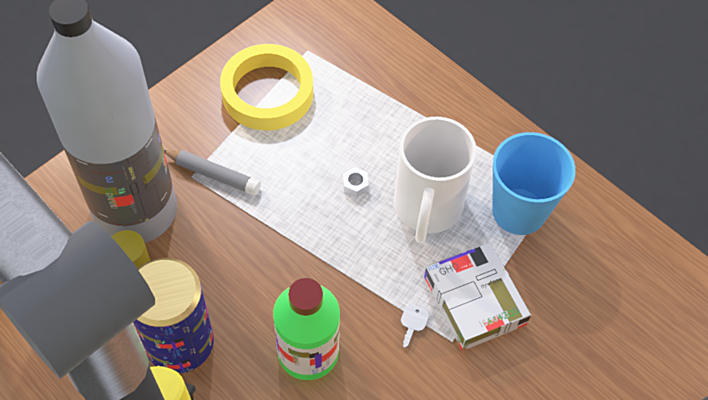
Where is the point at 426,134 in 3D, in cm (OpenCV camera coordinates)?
(7.3, -6.6, 100.2)

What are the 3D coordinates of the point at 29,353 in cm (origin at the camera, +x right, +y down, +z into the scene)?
(-31.3, 14.9, 96.0)

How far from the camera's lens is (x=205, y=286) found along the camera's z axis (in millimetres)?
1001

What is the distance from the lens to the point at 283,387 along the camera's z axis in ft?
3.111

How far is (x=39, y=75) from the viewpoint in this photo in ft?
2.727

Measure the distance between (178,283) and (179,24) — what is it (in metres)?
1.351

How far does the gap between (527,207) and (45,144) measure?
1.264 m

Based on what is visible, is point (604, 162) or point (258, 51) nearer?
point (258, 51)

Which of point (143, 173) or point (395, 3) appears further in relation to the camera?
point (395, 3)

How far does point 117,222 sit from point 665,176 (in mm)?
1292

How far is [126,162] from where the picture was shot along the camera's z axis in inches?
35.30

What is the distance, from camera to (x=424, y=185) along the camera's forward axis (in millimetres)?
957

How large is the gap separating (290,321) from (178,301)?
0.322 ft

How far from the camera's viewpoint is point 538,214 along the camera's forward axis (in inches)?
38.81

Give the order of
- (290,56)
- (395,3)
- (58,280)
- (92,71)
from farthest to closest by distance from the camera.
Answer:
(395,3), (290,56), (92,71), (58,280)

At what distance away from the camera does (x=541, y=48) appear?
6.926 ft

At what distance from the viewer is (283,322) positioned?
0.874 m
